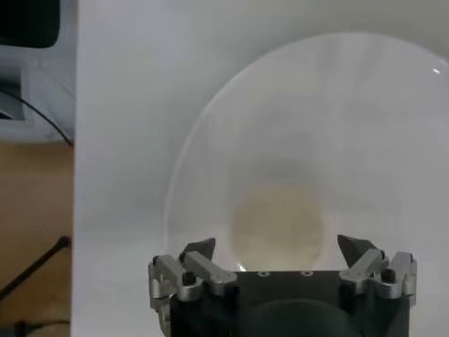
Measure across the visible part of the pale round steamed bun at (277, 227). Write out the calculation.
Physical size ≈ 8.0 cm
Endpoints: (232, 229), (322, 227)
Size in the image = √((322 − 232)² + (229 − 227)²) = 90 px
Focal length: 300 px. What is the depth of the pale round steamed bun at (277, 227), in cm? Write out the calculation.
Distance = focal length × physical size / size in the image = 300 × 8.0 / 90 = 26.7 cm
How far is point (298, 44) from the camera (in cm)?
23.1
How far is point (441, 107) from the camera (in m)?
0.26
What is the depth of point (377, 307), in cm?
14.2
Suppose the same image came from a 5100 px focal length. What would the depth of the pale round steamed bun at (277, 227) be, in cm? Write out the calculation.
Distance = focal length × physical size / size in the image = 5100 × 8.0 / 90 = 453.3 cm
